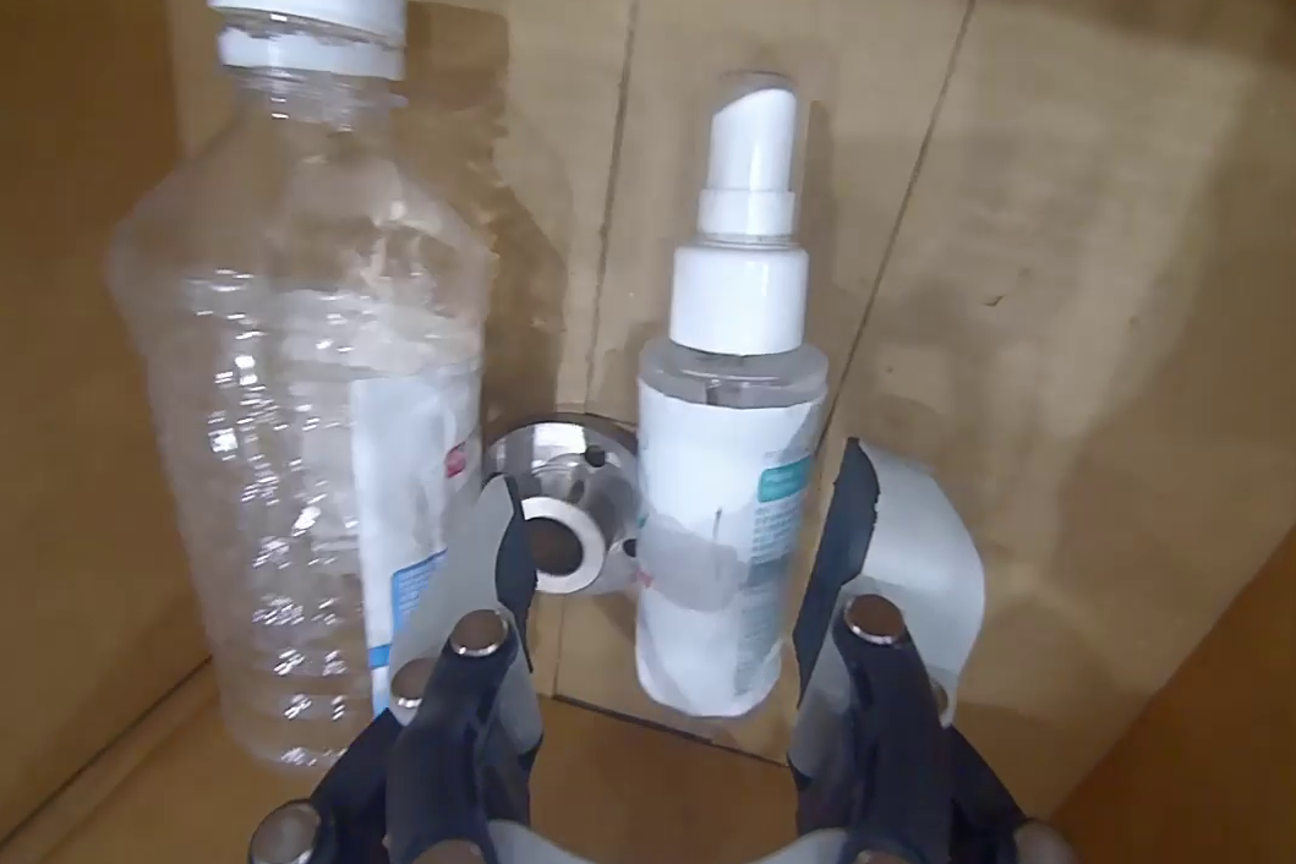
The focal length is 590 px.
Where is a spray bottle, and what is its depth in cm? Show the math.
Position in the image: (718, 502)
Edge pixels: (728, 717), (737, 88)
Span in pixels = sqrt((737 - 728)**2 + (717 - 88)**2) = 629 px
True span ~ 13.1 cm
Distance from the camera = focal length * true span / span in pixels = 590 * 13.1 / 629 = 12.3 cm
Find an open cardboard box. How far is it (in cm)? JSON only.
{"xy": [1146, 230], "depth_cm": 10.6}
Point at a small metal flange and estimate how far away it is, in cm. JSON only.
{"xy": [563, 514], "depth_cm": 14.2}
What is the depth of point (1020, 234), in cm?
11.2
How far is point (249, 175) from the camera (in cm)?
9.7
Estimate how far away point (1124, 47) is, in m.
0.093
